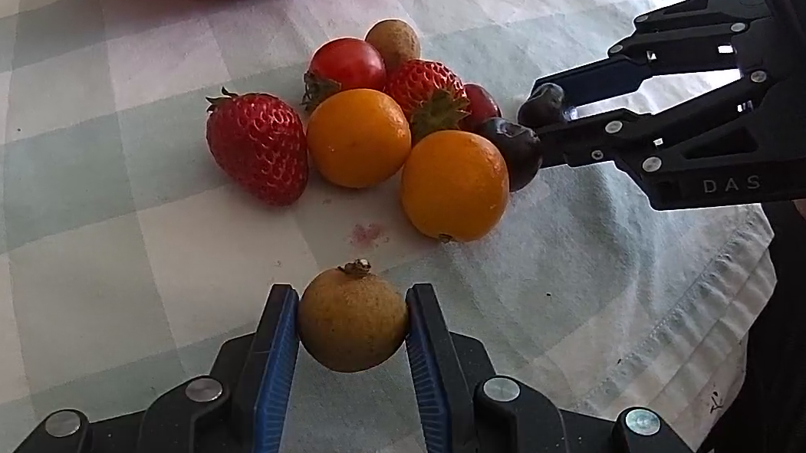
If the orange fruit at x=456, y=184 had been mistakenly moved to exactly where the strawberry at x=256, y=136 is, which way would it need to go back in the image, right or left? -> right
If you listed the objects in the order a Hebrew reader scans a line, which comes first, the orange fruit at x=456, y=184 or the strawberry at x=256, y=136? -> the orange fruit
